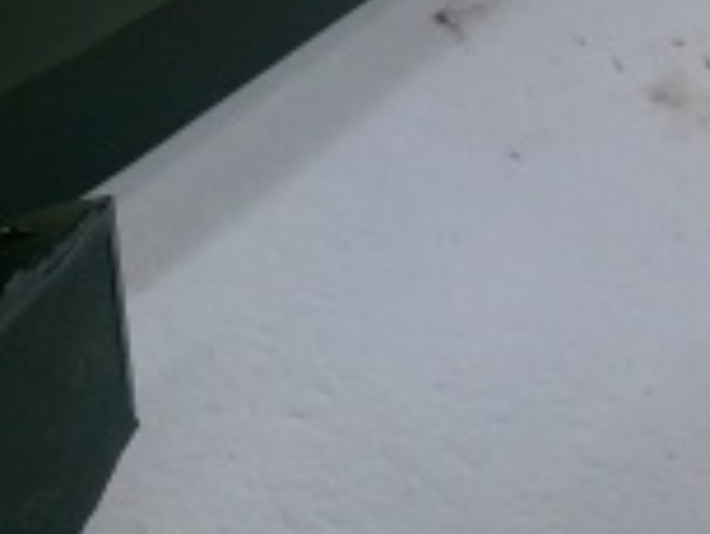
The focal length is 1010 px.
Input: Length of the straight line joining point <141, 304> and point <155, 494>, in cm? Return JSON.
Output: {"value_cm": 3.5}
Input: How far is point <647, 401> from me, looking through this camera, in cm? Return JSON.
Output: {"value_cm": 16.0}
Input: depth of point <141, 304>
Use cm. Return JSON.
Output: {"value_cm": 17.1}
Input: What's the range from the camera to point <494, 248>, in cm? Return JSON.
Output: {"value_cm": 18.0}
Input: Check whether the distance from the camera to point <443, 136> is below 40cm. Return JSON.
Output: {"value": true}
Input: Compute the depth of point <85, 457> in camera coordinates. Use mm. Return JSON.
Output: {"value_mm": 97}
